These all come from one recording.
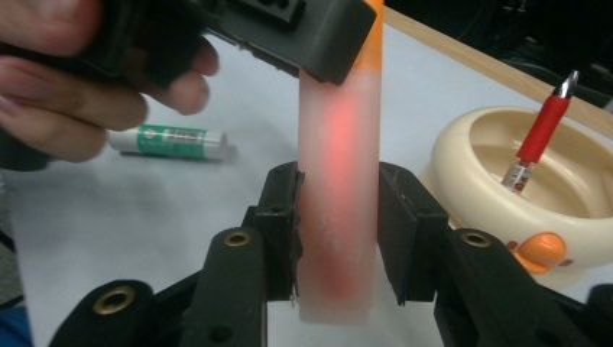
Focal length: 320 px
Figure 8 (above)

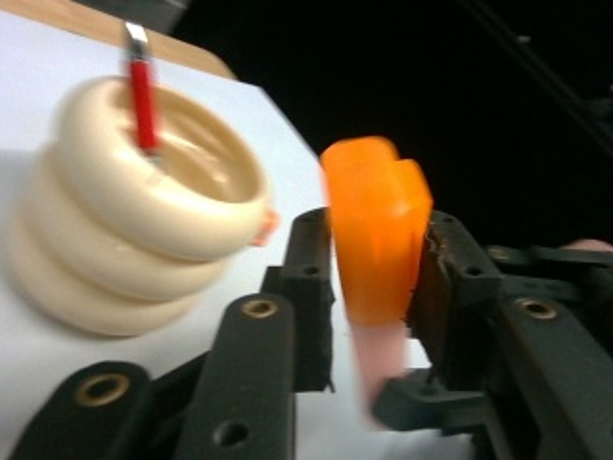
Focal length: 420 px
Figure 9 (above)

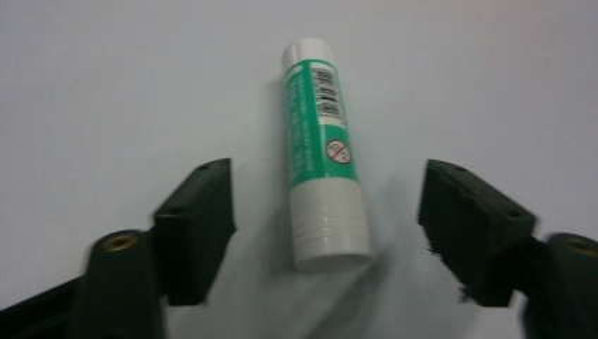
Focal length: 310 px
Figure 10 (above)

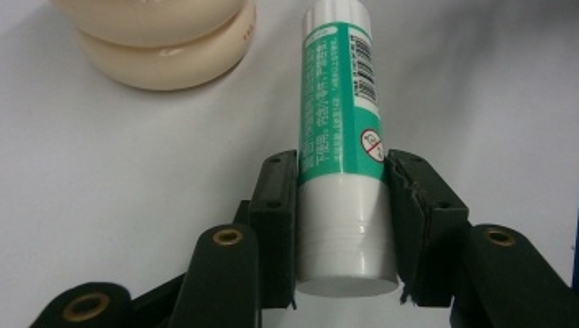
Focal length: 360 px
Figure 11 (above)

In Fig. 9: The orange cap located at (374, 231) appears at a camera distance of 0.087 m.
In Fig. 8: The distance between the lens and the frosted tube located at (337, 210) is 0.086 m.
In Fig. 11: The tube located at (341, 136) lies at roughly 0.082 m from the camera.
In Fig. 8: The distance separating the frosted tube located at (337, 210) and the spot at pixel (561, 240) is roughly 0.115 m.
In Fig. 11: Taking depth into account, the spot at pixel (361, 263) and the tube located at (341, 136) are 0.029 m apart.
